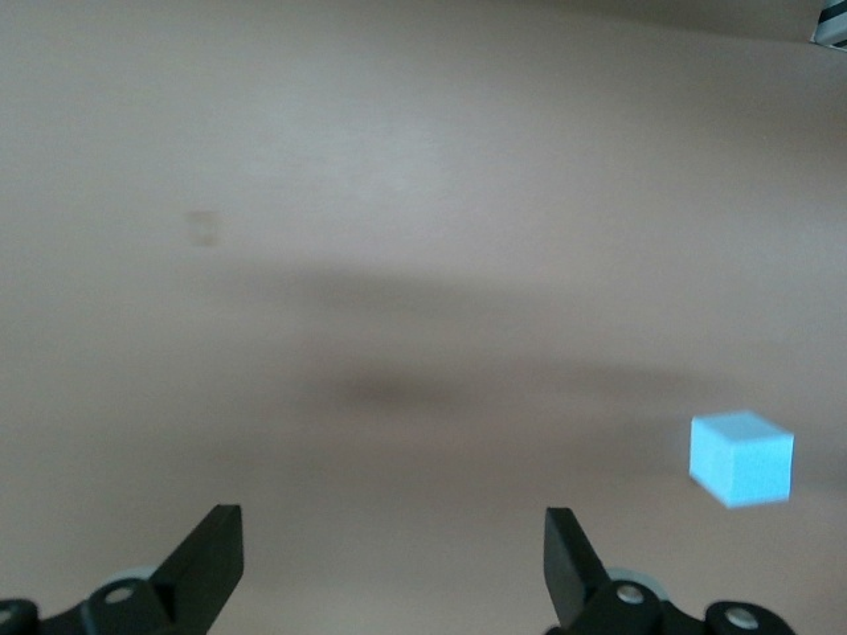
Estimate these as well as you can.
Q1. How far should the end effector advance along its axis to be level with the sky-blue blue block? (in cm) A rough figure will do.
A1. approximately 28 centimetres

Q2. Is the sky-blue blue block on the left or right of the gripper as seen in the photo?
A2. right

